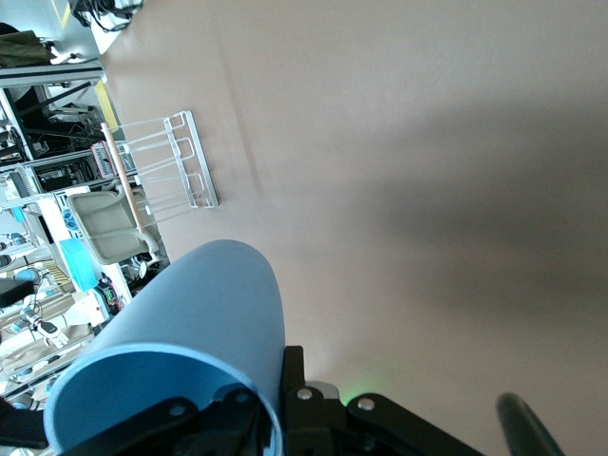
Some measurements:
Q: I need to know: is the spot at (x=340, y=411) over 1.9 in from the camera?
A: Yes.
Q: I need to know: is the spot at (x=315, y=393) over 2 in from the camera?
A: Yes.
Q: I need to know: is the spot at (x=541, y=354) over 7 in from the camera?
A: Yes.
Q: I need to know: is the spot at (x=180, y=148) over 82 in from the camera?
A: No.
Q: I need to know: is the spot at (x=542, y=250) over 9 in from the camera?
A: Yes.
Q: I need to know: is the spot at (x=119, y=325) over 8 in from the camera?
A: No.
